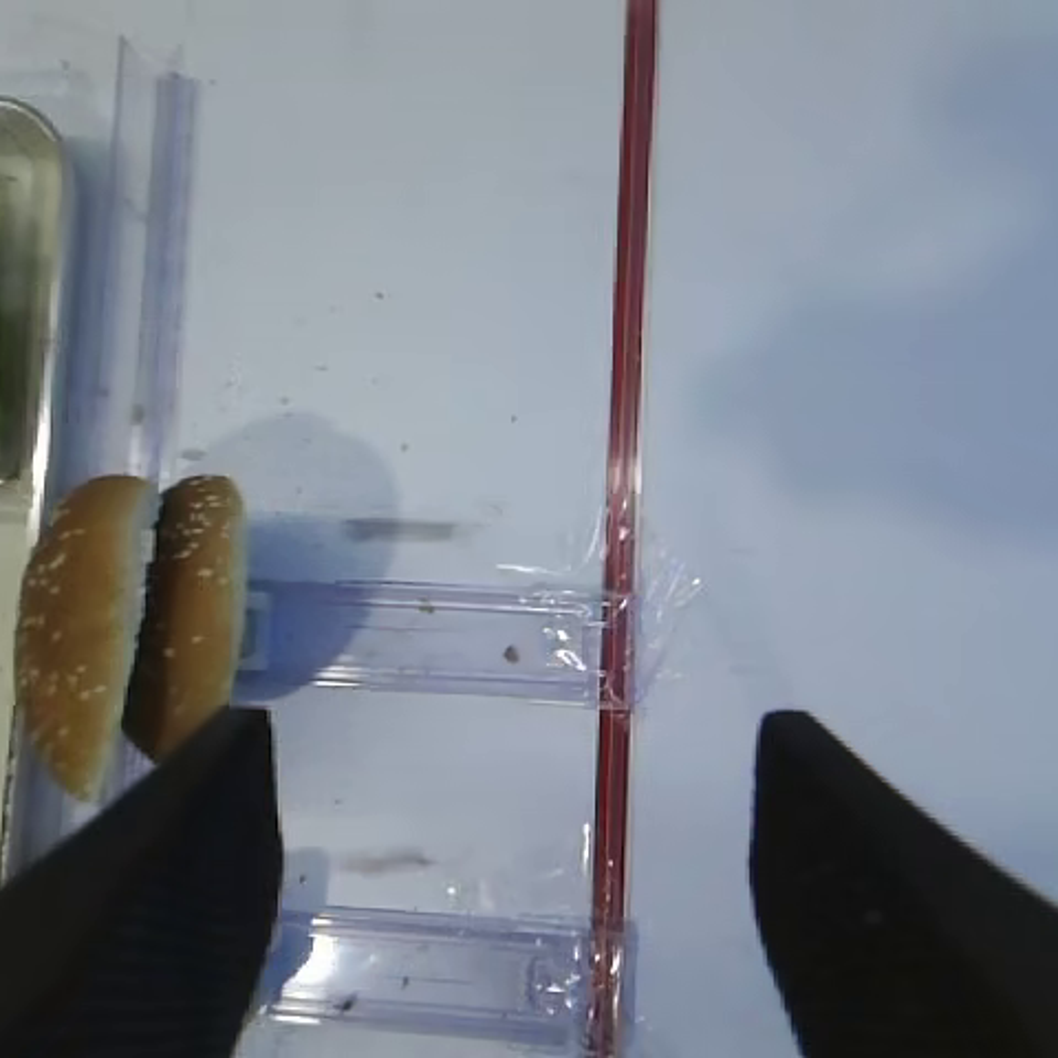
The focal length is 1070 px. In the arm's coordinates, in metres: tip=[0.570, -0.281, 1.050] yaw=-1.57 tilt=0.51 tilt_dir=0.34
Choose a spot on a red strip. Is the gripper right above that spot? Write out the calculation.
Red strip: at (640, 34)
Spot straight below the gripper: (641, 665)
Gap right in the picture ≈ -0.001 m
Gap up in the picture ≈ 0.221 m
Picture right, in the arm's axes = (cos(yaw), sin(yaw)) = (cos(-1.57), sin(-1.57)) = (0.001, -1.000)
Picture up, in the arm's axes = (-sin(yaw), cos(yaw)) = (1.000, 0.001)
Move = gap right * picture right + gap up * picture up = -0.001 * (0.001, -1.000) + 0.221 * (1.000, 0.001) = (0.221, 0.001) m
Goal = tip + move = (0.570, -0.281) + (0.221, 0.001) = (0.791, -0.280) m
Distance to move = sqrt(0.221^2 + 0.001^2) = 0.221 m
Lined up (within 0.02 m)? 0.221 >= 0.02, so no
